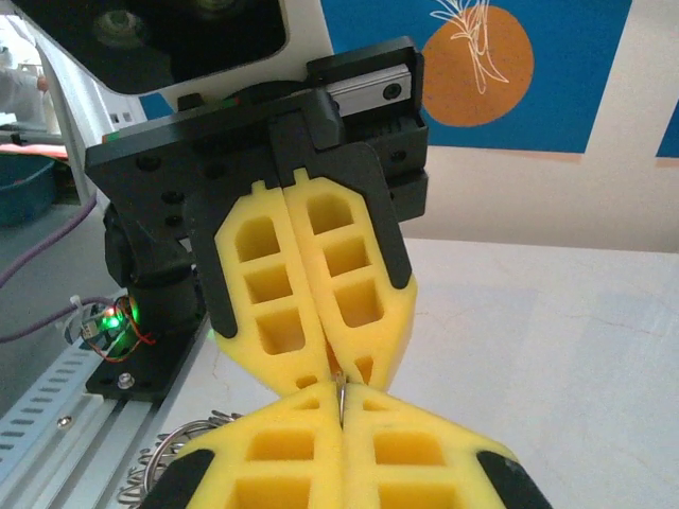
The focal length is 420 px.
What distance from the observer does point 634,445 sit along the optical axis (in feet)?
1.07

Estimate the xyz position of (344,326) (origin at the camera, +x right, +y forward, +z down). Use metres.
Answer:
(0.002, 0.099, 0.017)

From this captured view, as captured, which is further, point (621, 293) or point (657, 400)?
point (621, 293)

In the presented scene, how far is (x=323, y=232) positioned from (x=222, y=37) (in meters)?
0.05

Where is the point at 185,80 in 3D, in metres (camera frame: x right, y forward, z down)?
(-0.036, 0.099, -0.042)

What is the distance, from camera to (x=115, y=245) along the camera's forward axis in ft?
1.15

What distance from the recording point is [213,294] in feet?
0.33

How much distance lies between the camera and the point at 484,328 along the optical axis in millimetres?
452

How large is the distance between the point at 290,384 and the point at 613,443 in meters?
0.35

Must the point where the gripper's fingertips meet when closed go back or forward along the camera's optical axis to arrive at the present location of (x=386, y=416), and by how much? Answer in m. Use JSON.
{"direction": "back", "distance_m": 0.019}

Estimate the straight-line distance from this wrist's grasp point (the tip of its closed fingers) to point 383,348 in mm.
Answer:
16

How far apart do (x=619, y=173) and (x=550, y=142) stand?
127 mm

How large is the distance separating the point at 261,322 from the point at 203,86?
0.250ft

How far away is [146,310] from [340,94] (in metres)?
0.34

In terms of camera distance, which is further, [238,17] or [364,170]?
[364,170]

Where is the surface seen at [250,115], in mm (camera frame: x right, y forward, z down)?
(-23, 112, -38)

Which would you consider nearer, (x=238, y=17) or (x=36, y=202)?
(x=238, y=17)

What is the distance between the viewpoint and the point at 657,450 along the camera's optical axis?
32.5 cm

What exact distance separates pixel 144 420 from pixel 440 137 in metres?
0.53

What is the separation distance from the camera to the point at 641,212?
0.68 metres

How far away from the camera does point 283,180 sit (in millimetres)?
108

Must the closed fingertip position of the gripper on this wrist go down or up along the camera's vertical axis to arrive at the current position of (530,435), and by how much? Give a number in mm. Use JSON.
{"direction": "down", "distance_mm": 112}

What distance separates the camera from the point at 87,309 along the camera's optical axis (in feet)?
1.48

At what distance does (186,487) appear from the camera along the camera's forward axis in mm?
56

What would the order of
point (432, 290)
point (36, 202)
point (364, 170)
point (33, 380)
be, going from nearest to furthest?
point (364, 170), point (33, 380), point (432, 290), point (36, 202)

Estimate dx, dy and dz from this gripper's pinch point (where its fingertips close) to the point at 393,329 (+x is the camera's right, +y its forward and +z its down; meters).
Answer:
(0.012, 0.005, -0.016)

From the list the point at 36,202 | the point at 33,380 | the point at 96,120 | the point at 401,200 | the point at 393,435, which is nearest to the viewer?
the point at 393,435
